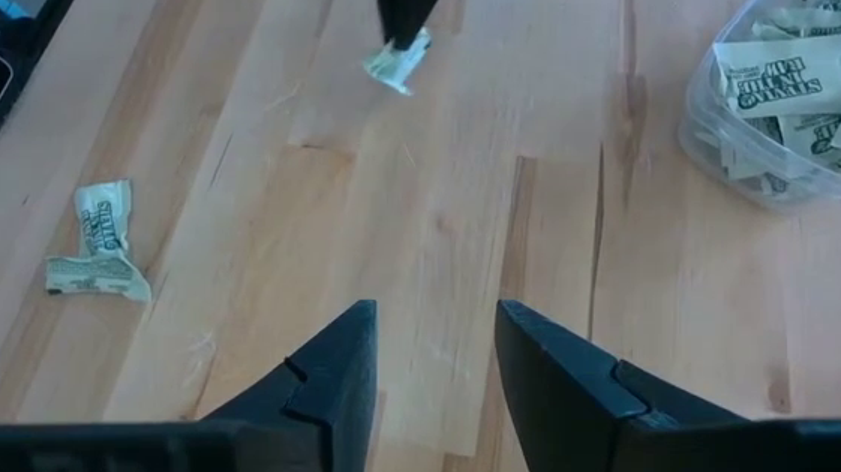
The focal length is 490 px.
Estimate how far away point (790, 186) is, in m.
0.222
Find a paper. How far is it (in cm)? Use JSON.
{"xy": [784, 75], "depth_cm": 20.8}
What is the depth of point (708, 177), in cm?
25.1
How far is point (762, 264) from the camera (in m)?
0.232
